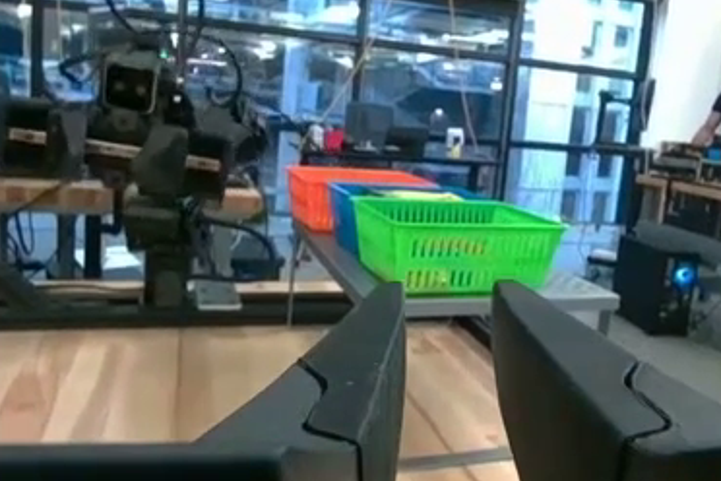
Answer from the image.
Am I, at my fingertips, closer than 880 mm to the green basket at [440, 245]? Return a boolean.
Answer:
true
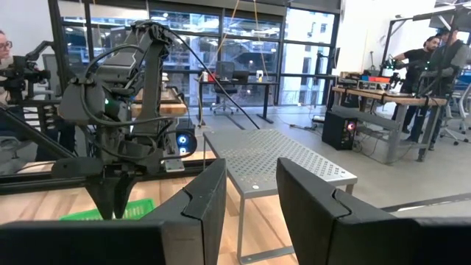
Am I, at my fingertips, closer than 300 mm to the green tray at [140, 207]? Return a boolean.
Answer:
false
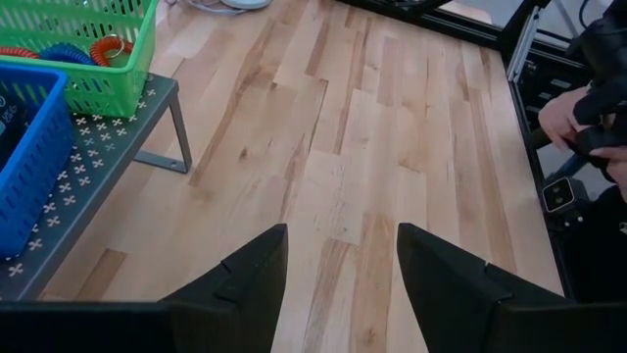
Am I, at my fingertips, closer than 510 mm to the basket at [40, 24]? Return a boolean.
Answer:
true
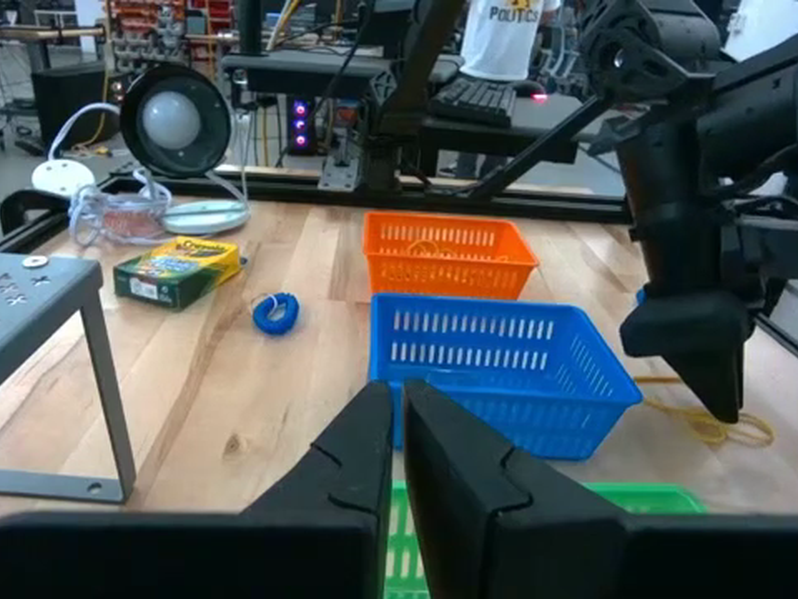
Am I, at my fingertips, closer than 600 mm to the yellow-green crayon box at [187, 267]? Return a boolean.
Answer:
true
